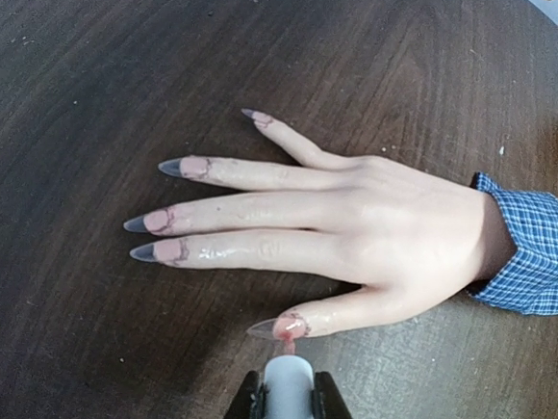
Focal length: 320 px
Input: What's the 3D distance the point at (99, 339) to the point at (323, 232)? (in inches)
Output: 4.8 in.
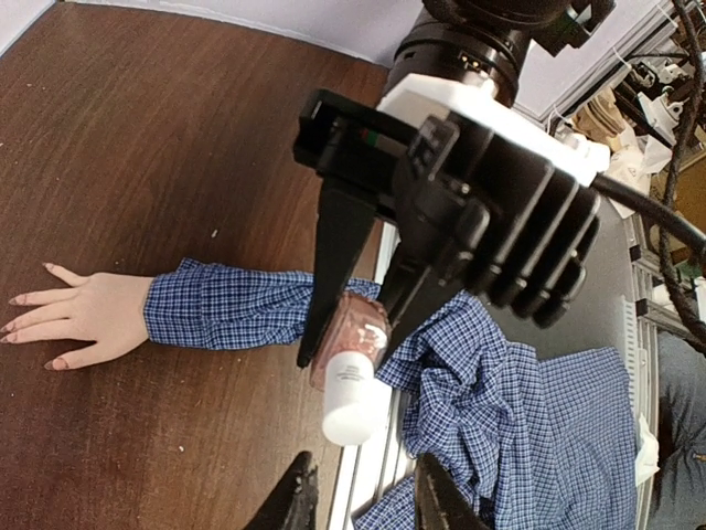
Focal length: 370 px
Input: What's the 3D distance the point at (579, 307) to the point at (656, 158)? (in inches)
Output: 13.8 in.
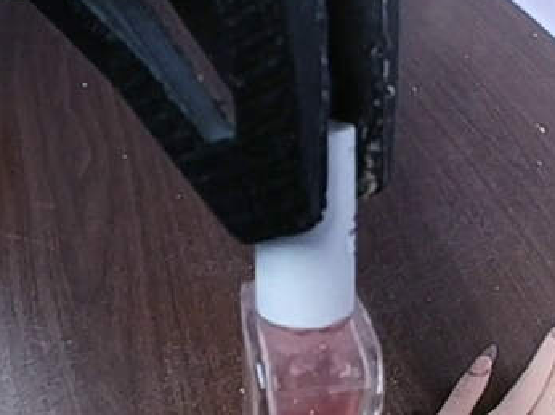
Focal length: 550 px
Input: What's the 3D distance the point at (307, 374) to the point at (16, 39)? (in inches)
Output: 21.2 in.
